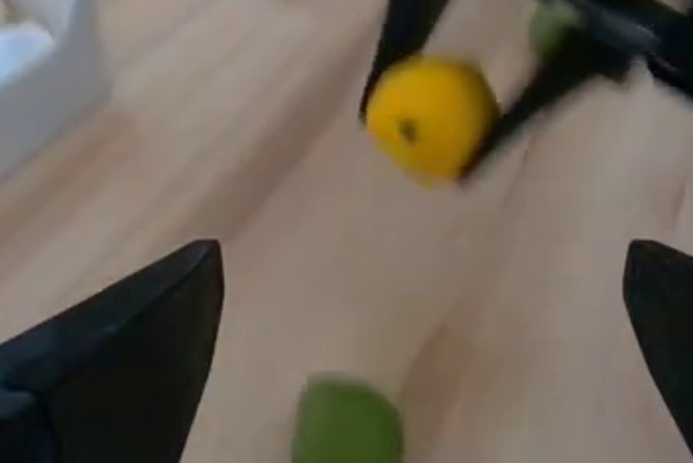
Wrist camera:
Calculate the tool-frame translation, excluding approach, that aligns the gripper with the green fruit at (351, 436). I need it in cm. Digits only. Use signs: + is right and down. [-1.9, 11.6]
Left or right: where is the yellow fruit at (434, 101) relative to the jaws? right
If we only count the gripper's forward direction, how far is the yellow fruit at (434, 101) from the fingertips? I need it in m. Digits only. 0.146
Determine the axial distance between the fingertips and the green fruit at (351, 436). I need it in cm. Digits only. 8.6
